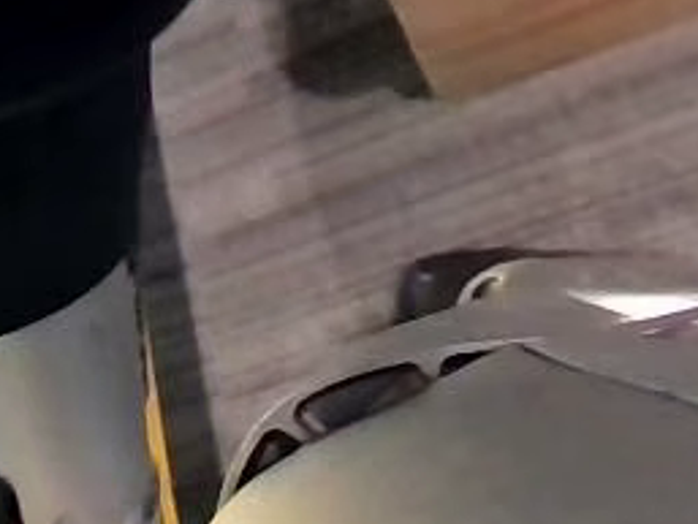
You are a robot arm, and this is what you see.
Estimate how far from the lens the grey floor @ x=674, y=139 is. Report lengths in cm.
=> 61.7
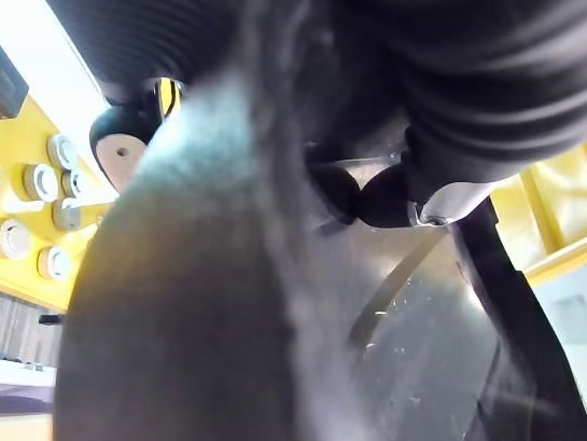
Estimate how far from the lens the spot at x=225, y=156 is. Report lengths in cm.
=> 7.6
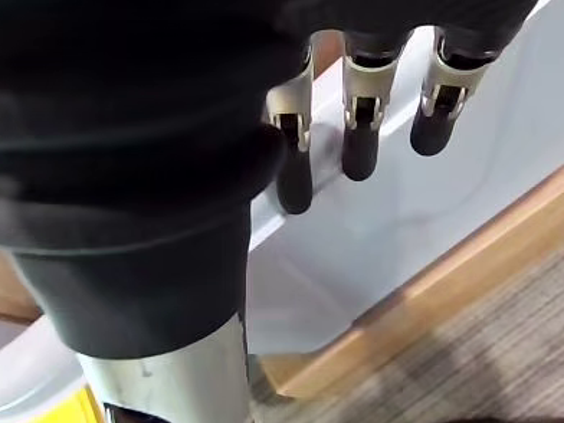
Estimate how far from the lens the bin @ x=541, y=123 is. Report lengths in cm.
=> 29.4
